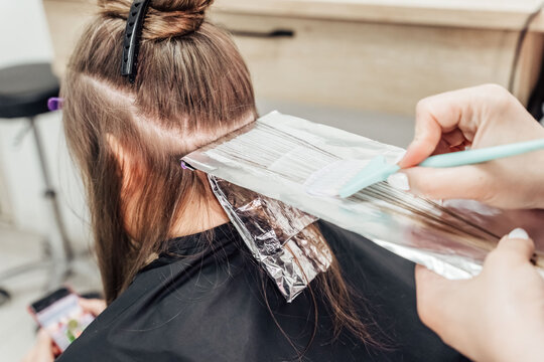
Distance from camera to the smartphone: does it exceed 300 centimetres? No.
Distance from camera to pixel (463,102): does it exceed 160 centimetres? No.
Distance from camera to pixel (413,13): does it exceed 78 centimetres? Yes.
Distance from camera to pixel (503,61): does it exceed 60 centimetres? Yes.
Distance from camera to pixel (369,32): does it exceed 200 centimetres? No.
